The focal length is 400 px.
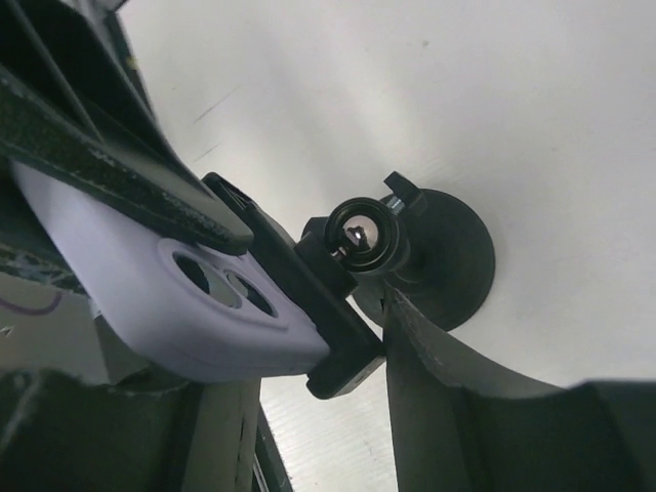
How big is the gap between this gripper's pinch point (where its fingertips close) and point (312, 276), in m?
0.03

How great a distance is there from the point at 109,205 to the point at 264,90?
1.132ft

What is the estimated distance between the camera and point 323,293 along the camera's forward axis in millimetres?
118

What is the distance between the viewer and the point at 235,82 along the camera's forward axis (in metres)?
0.40

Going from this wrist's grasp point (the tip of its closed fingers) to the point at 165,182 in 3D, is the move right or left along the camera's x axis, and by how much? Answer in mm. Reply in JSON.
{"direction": "left", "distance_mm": 33}

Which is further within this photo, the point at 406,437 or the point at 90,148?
the point at 406,437

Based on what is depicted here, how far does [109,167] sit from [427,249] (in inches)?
10.14

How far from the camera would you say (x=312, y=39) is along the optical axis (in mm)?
369

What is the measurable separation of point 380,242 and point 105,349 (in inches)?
15.85

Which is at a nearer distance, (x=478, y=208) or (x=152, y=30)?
(x=478, y=208)

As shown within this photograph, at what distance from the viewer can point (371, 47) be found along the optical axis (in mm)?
346

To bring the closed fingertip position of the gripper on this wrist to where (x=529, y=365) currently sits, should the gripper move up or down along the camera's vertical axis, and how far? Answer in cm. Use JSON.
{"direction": "down", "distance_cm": 6.1}

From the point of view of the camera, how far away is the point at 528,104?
0.29m

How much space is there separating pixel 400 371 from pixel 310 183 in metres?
0.27

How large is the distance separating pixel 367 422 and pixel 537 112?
0.878 feet

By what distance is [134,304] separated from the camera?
0.06 m

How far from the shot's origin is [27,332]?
0.47 metres

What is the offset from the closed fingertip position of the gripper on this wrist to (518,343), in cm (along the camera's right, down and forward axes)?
(13.4, 4.7, 13.0)

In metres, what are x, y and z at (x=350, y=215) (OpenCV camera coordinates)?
(0.007, -0.012, 0.137)

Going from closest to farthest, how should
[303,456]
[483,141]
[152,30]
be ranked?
[483,141]
[303,456]
[152,30]

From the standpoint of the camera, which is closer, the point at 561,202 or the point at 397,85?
the point at 561,202

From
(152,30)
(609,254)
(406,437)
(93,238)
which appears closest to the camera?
(93,238)

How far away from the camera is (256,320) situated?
80mm

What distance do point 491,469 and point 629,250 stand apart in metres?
0.27

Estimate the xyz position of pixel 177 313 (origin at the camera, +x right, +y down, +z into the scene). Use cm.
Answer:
(-2.3, 1.0, 6.2)

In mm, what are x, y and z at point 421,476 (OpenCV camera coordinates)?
(20, 48, 84)

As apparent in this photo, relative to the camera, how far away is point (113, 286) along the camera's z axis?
64 mm
